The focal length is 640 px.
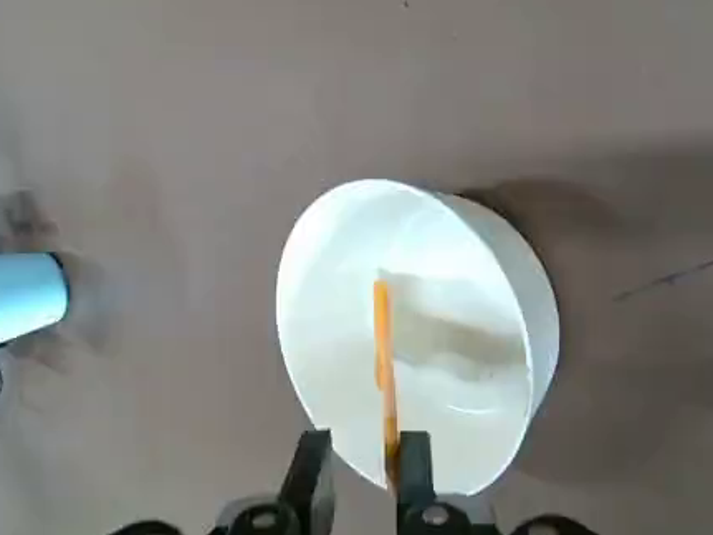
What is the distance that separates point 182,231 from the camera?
0.394 m

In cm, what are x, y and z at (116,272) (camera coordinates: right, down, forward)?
(-16.7, 0.3, 46.1)

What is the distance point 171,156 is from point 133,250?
0.280 feet

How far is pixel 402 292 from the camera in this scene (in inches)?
10.76

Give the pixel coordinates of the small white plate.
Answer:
(492, 284)

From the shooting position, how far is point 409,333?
275 millimetres

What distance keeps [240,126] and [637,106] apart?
0.205 meters

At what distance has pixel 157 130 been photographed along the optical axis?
389mm

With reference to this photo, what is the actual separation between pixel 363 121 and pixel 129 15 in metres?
0.194

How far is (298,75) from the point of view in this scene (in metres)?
0.300

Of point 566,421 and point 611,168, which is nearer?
point 611,168

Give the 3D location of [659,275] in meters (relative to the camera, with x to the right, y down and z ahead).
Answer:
(0.101, 0.003, 0.207)

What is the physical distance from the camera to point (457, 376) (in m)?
0.264

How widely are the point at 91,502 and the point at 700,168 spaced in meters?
0.556

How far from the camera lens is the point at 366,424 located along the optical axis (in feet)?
0.871

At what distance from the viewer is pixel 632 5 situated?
0.635 ft

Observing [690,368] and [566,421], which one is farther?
[566,421]

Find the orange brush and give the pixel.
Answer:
(381, 350)
